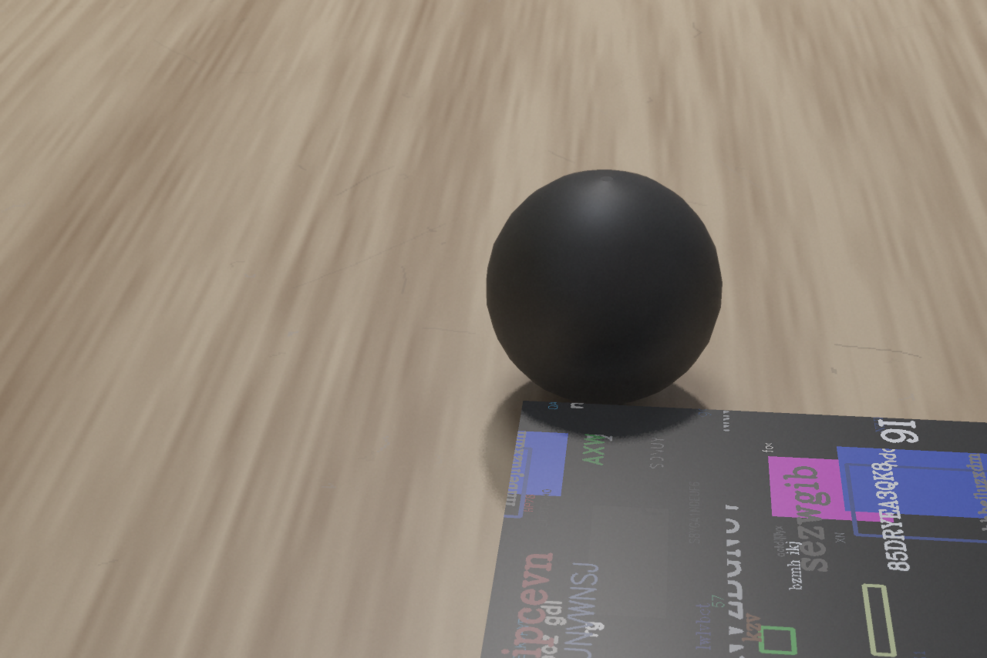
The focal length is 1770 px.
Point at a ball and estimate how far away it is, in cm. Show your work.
Pixel: (604, 287)
Edges: (486, 287), (722, 287)
Apparent size = 722 - 486 = 236 px
True size ≈ 4.2 cm
Distance from the camera = focal length × true size / apparent size = 1770 × 4.2 / 236 = 31.5 cm
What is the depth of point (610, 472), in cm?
28.4
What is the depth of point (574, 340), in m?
0.304
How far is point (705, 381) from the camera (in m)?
0.335
